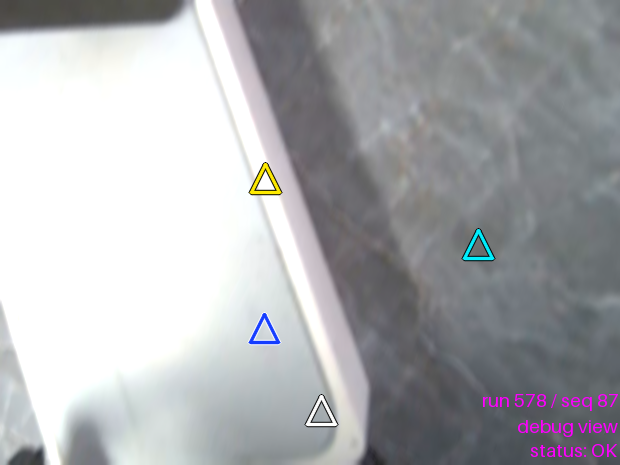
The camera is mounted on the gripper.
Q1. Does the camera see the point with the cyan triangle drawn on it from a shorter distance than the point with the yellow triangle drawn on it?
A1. No

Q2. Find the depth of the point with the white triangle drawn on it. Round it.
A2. Approx. 8 cm

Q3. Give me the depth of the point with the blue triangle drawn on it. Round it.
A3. Approx. 8 cm

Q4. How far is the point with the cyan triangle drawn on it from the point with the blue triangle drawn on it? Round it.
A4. Approx. 4 cm

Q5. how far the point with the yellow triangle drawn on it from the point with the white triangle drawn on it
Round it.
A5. Approx. 4 cm

